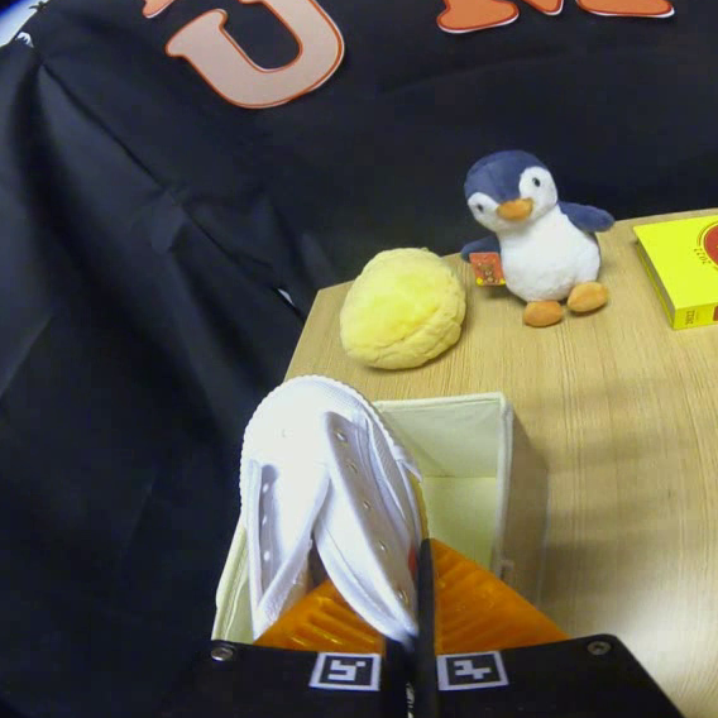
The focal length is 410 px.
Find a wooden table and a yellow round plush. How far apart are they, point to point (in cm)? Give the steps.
Wooden table: at (697, 434), depth ≈ 31.5 cm
Yellow round plush: at (403, 306), depth ≈ 45.1 cm
Offset in the image plane ≈ 31.1 cm
Depth offset = 45.1 - 31.5 = 13.6 cm
Straight-line distance = √(offset in the image plane² + depth offset²) = √(31.1² + 13.6²) = 33.9 cm
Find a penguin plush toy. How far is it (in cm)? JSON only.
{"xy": [535, 233], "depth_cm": 41.0}
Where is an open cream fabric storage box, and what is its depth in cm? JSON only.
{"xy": [472, 459], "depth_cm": 33.8}
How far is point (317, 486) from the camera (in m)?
0.12
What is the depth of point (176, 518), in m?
0.74
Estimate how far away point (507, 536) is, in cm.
20.9
